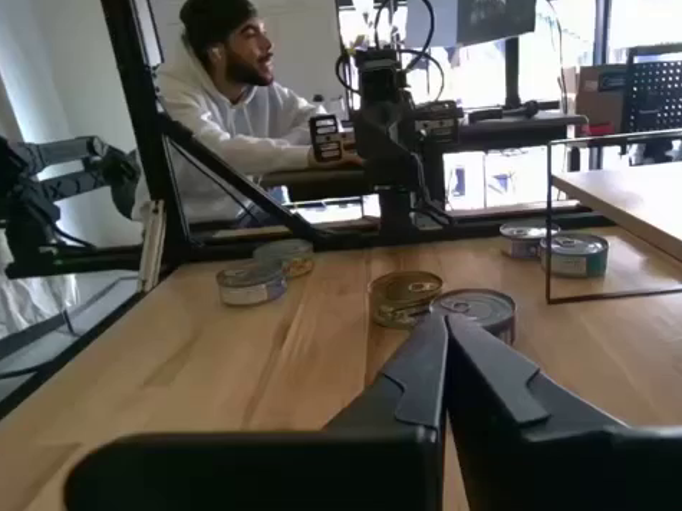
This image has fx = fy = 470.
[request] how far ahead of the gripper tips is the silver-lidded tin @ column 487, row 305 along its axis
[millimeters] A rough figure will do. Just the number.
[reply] 325
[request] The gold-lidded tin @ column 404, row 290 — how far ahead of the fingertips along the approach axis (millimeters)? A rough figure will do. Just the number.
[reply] 375
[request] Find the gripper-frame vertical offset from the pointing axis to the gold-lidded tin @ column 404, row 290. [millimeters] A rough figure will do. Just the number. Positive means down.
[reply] 164
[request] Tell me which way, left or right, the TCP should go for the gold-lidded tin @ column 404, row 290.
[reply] left
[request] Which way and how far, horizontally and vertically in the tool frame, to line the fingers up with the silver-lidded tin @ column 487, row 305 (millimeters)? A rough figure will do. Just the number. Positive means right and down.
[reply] [69, 156]
